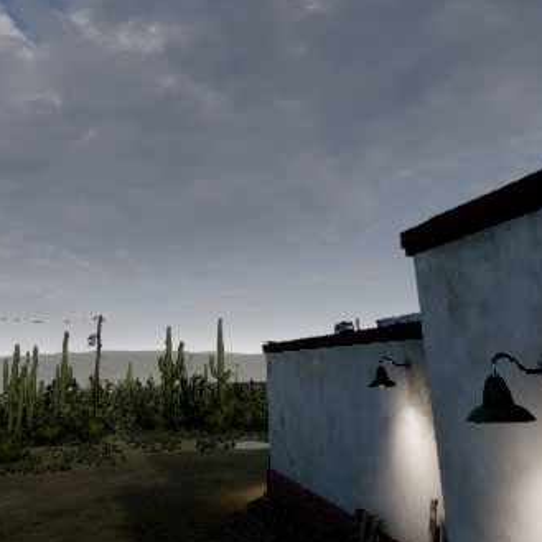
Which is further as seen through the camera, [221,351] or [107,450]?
[221,351]

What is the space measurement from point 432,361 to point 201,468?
772 inches

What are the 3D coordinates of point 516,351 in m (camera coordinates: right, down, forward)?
(1.98, 0.62, 4.36)

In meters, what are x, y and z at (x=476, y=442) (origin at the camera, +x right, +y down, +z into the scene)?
(1.82, 1.47, 4.86)

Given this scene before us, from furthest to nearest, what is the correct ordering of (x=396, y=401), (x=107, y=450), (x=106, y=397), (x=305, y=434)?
(x=106, y=397) → (x=107, y=450) → (x=305, y=434) → (x=396, y=401)

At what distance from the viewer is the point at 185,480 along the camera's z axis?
66.9 ft

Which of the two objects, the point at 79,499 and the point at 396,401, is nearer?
the point at 396,401

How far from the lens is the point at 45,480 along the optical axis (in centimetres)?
2315

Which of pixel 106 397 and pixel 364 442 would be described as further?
pixel 106 397

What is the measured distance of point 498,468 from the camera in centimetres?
462

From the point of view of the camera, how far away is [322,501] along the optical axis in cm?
1234

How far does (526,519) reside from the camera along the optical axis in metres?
4.35

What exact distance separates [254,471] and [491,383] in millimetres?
18941

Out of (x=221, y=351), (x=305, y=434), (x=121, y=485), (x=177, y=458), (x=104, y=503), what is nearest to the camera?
(x=305, y=434)

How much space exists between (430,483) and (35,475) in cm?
2112

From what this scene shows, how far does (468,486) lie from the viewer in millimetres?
4998

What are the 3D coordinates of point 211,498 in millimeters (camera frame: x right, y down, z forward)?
(-1752, 6589, 16607)

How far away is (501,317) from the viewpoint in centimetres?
450

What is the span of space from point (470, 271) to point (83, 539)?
1214 cm

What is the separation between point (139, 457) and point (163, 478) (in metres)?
8.43

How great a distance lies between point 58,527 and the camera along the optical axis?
47.8 ft

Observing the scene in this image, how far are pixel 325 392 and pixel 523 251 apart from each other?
842cm

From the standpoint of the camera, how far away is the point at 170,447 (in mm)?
30522
